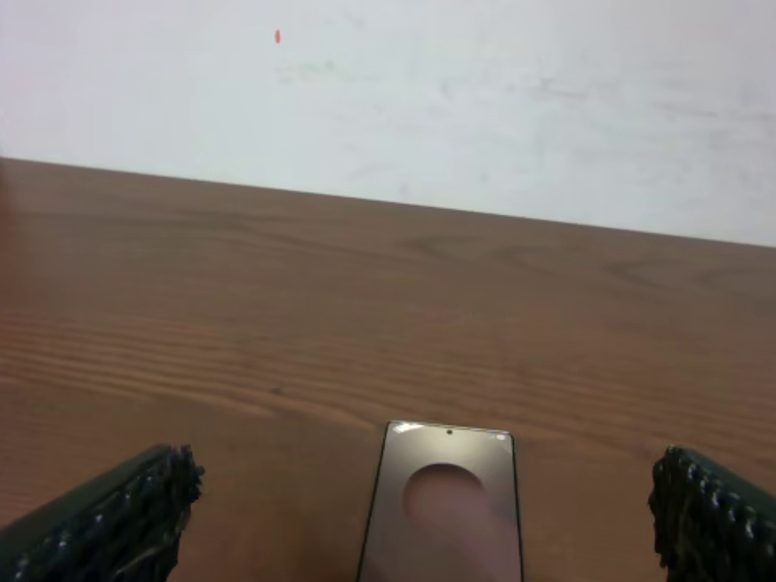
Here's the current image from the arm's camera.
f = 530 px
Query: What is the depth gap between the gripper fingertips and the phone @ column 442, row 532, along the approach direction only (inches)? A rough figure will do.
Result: Roughly 4 inches.
